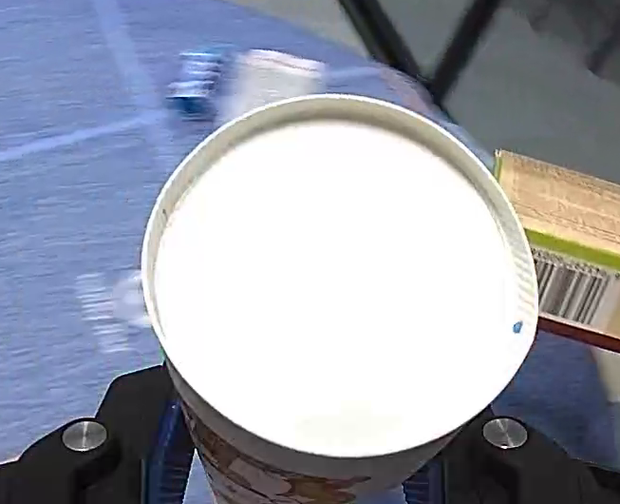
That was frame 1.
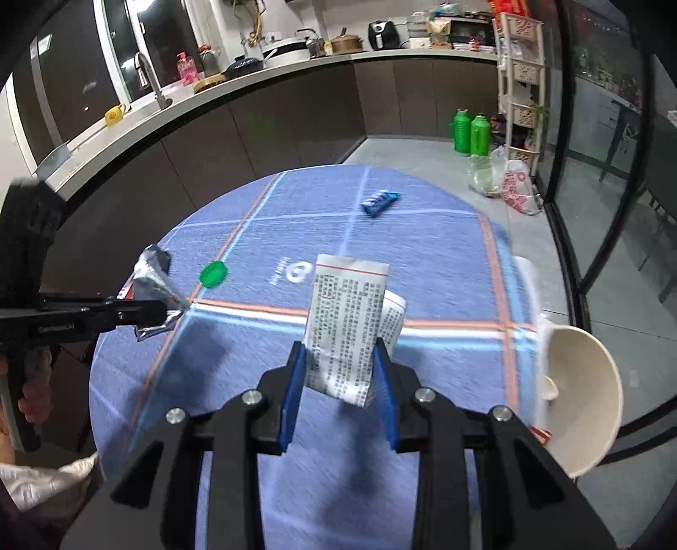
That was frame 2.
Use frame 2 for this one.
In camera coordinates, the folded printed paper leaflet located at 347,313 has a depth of 4 inches.
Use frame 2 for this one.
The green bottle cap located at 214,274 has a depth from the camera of 11 inches.
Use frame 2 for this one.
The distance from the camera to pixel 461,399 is 6 inches.
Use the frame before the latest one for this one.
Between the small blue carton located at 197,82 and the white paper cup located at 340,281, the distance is 10 inches.
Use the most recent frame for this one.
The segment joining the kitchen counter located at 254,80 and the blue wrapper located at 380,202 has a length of 42 inches.
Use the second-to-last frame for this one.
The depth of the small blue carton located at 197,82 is 12 inches.
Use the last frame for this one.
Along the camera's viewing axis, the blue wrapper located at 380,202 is 12 inches out.
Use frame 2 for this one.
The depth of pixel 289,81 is 41 inches.
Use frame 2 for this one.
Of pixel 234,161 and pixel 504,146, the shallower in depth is pixel 234,161.
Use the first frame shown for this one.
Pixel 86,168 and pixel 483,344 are 9 inches apart.
